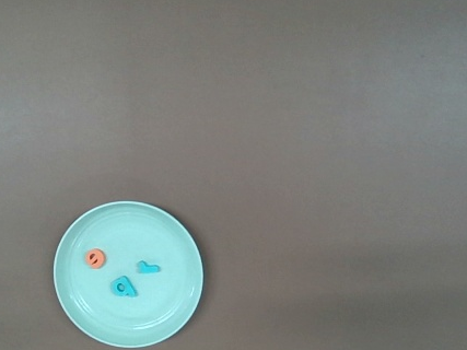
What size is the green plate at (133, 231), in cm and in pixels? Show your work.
True size ~ 19.8 cm
Edge pixels: (54, 274), (202, 274)
Apparent size = 202 - 54 = 148 px
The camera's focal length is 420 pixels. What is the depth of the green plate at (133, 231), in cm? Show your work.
Distance from the camera = focal length * true size / apparent size = 420 * 19.8 / 148 = 56.2 cm
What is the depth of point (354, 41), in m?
0.535
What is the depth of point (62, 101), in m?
0.559
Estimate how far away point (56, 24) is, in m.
0.547
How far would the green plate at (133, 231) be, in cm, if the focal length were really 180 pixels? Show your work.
Distance from the camera = focal length * true size / apparent size = 180 * 19.8 / 148 = 24.1 cm
